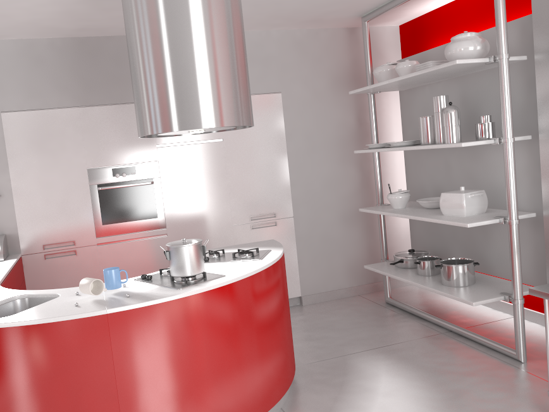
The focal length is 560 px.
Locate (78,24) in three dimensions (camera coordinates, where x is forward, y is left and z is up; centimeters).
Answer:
(423, 149, 137)

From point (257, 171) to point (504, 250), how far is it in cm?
222

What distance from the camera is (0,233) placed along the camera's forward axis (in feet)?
14.8

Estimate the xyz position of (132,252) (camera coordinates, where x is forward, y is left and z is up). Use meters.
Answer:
(4.86, 1.23, -0.40)

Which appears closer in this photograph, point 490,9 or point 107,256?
point 490,9

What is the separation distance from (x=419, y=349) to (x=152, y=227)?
243 cm

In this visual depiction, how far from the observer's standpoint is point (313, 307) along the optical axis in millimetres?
5312

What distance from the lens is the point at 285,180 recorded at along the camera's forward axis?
5275 mm

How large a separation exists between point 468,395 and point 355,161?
2747 mm

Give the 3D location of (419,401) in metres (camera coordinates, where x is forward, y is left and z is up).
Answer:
(3.22, -0.83, -1.12)

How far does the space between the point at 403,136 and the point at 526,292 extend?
76.5 inches

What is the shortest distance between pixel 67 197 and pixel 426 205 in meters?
2.93

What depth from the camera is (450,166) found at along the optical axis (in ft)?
15.1

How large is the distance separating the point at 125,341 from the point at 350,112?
141 inches

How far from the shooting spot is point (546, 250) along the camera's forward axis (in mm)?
3645

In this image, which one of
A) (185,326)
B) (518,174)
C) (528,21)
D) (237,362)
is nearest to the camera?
(185,326)

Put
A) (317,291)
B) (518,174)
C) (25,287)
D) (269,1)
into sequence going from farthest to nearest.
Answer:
(317,291), (25,287), (269,1), (518,174)

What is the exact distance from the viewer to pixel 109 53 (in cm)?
469

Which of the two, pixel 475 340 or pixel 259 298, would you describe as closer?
pixel 259 298

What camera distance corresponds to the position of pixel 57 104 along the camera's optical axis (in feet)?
15.1

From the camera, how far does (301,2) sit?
14.1 ft

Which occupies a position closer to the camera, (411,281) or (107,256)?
(411,281)

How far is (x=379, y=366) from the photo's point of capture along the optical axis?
378cm
